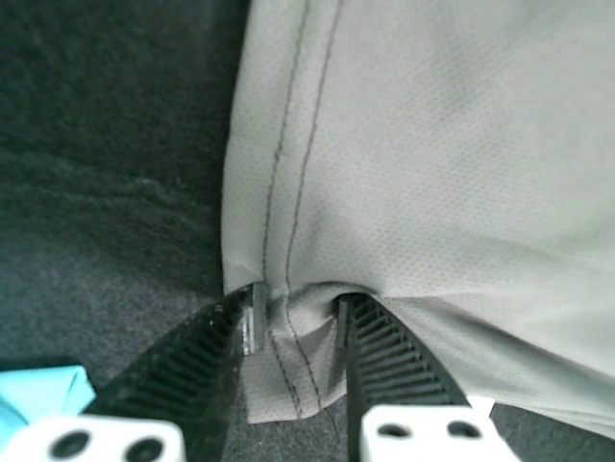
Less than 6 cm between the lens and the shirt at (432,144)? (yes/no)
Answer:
no
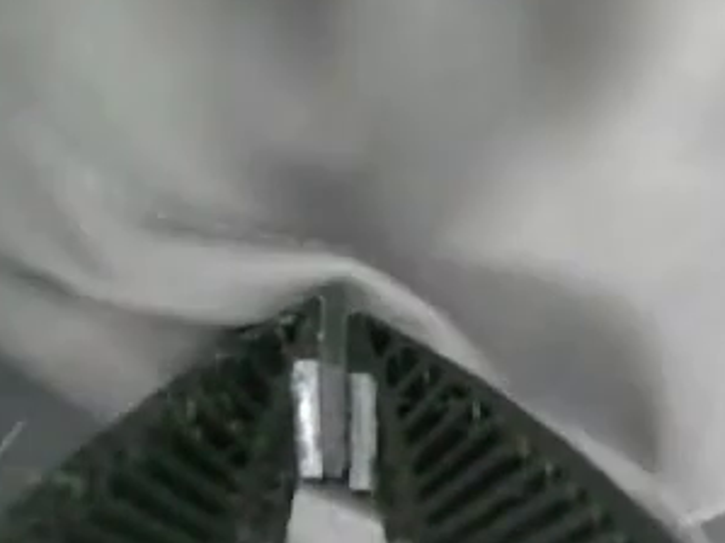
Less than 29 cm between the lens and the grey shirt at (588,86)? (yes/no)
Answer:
yes
